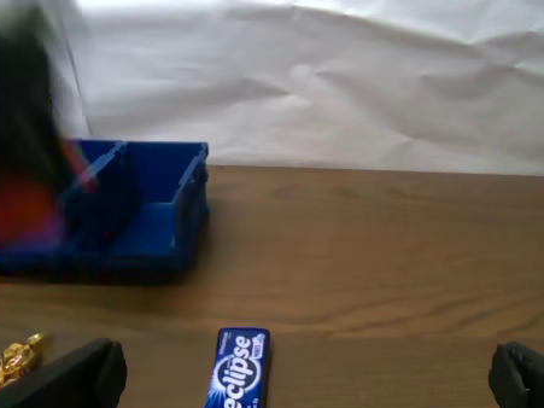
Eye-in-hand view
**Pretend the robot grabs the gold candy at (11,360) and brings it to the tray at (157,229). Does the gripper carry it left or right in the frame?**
right

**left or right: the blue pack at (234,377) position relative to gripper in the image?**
left

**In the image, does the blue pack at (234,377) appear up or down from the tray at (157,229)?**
down

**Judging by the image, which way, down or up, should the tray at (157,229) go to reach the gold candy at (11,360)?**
down

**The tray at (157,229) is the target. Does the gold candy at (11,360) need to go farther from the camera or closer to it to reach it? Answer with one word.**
farther

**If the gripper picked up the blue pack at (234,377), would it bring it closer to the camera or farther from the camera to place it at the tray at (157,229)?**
farther

